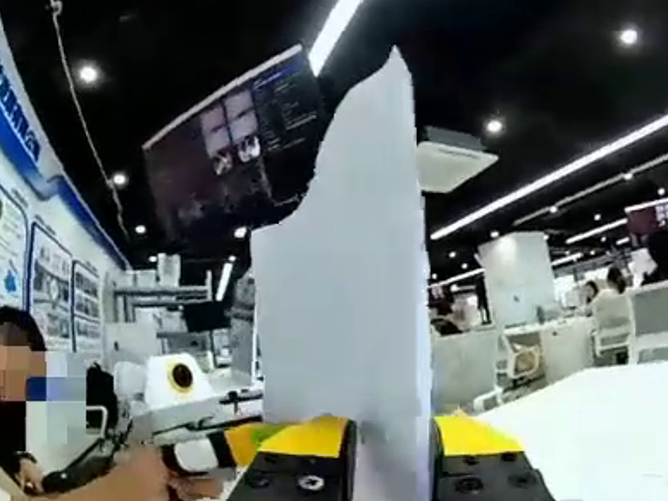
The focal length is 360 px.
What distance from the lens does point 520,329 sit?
11.877 ft

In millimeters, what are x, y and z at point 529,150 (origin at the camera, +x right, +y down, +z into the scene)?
(2391, -1273, 3919)

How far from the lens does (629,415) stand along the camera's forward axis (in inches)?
15.79

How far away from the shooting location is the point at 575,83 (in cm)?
269.1

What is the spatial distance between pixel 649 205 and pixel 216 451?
3044 mm

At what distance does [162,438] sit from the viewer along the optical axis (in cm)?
24.9

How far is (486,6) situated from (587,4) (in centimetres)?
87.2

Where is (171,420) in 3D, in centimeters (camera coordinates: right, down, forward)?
(-14.3, 14.1, 26.2)

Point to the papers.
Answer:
(355, 340)

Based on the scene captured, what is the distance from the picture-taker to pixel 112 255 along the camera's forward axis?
4.452m

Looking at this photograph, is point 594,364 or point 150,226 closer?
point 594,364

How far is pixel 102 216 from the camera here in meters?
3.928

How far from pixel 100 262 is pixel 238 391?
427.7 cm

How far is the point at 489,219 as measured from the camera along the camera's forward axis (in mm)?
5600

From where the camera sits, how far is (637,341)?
58.24 inches

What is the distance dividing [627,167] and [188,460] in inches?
232.84

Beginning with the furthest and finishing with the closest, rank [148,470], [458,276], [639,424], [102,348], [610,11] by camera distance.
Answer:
[458,276] → [102,348] → [610,11] → [639,424] → [148,470]

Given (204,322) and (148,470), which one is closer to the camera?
(148,470)
